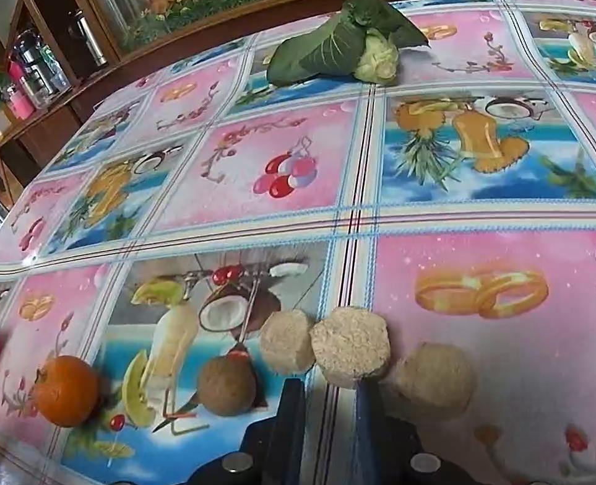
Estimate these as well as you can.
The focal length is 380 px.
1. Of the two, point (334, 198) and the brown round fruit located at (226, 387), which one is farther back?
point (334, 198)
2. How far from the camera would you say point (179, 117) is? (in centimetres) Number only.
37.9
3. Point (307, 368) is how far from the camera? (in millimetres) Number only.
136
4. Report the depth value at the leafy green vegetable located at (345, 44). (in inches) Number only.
10.9
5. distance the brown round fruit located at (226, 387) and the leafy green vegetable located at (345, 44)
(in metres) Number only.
0.266
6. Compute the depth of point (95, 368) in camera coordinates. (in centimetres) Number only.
17.5
